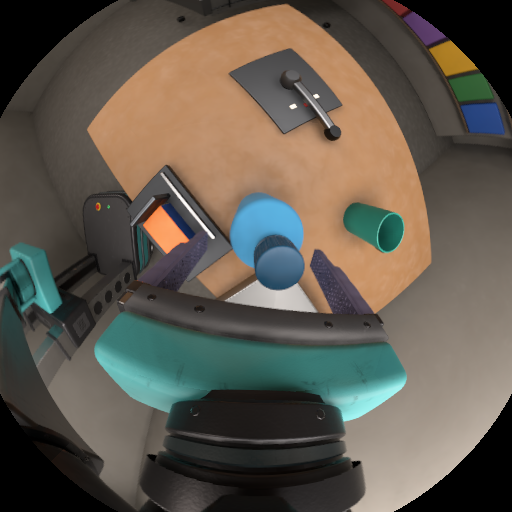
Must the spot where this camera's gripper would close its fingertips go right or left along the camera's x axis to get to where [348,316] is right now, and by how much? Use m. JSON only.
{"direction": "right", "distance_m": 0.042}

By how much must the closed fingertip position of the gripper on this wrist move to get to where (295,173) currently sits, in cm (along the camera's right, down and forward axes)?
(6.5, -13.9, 7.6)

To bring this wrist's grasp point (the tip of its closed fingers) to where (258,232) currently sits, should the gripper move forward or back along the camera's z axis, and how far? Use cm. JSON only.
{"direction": "back", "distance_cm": 6.9}

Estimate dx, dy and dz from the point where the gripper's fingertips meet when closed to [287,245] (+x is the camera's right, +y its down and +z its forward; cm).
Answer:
(1.3, 0.2, -10.5)

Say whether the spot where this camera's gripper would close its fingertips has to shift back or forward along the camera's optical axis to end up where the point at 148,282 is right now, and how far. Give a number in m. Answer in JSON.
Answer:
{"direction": "back", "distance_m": 0.115}

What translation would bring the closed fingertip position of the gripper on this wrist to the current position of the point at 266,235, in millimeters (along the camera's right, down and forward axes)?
(2, -7, -75)

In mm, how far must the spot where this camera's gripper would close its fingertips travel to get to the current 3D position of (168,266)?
116

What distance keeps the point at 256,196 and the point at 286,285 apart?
4.96 inches

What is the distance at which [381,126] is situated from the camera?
23.7 cm

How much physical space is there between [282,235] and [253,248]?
1.01 inches

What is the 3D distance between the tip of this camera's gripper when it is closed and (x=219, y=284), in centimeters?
19.0

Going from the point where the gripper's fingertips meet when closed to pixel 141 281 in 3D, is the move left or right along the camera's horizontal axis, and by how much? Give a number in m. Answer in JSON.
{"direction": "left", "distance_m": 0.077}

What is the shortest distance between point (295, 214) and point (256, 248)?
0.063 m

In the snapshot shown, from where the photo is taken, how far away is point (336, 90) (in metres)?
0.211

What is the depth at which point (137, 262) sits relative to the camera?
887 millimetres

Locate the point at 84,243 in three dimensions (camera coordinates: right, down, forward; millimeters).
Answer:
(-1559, -114, 1045)

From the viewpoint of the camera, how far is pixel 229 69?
19.1 cm

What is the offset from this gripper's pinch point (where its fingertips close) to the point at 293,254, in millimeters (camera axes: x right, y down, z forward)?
(17, 7, -104)

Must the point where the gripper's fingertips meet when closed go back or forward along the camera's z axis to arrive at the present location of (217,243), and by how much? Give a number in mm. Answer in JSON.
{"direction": "forward", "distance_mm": 101}

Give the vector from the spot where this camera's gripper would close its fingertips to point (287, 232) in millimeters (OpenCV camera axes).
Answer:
(20, -11, -67)
